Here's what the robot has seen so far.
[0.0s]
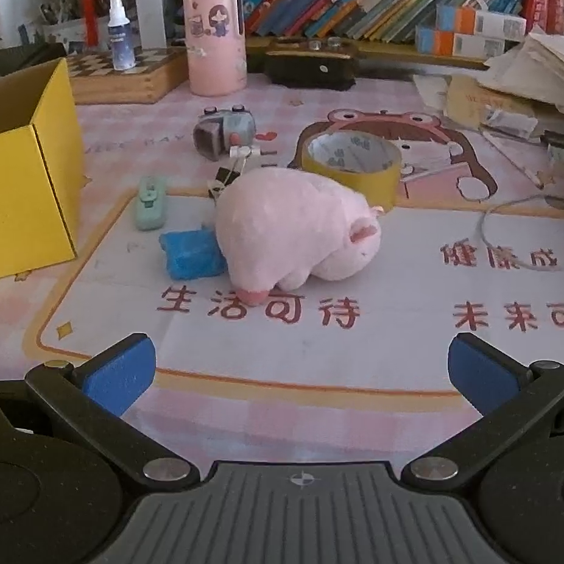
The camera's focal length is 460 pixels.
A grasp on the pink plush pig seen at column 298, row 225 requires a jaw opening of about 7.0 cm.
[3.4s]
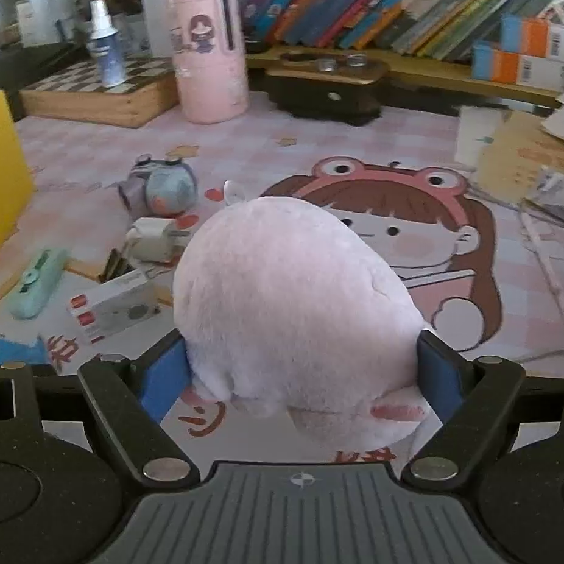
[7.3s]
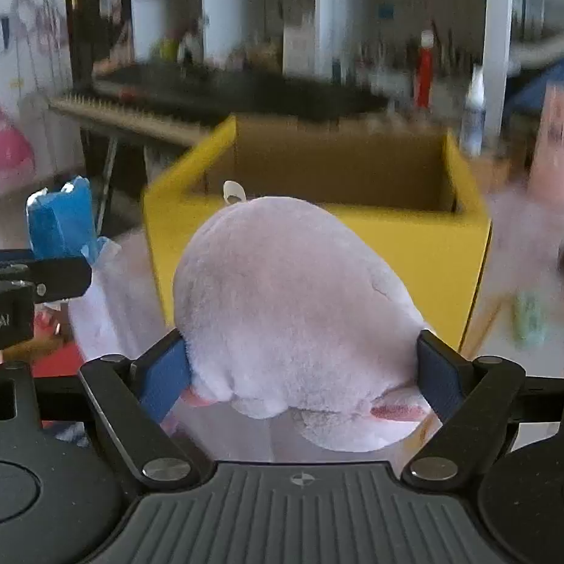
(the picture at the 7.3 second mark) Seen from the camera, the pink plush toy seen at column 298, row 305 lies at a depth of 12.1 cm.
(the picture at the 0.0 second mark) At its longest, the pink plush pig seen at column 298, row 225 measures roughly 9.8 cm.
